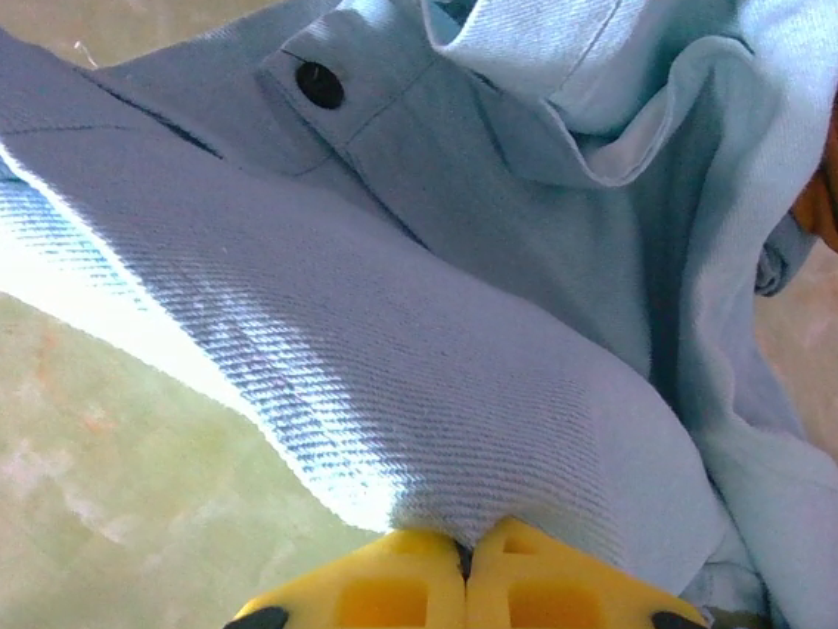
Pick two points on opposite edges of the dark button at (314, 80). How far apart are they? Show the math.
Physical span: about 1.9 cm
Endpoints: (300, 66), (340, 105)
Span in the image = sqrt((340 - 300)^2 + (105 - 66)^2) = 56 px
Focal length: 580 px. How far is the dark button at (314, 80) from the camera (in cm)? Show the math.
Depth = focal length * physical span / span in the image = 580 * 1.9 / 56 = 19.7 cm
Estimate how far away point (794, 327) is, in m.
0.382
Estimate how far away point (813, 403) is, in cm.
38.7
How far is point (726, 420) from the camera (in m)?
0.245
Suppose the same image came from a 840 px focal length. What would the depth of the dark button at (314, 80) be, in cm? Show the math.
Depth = focal length * physical span / span in the image = 840 * 1.9 / 56 = 28.5 cm
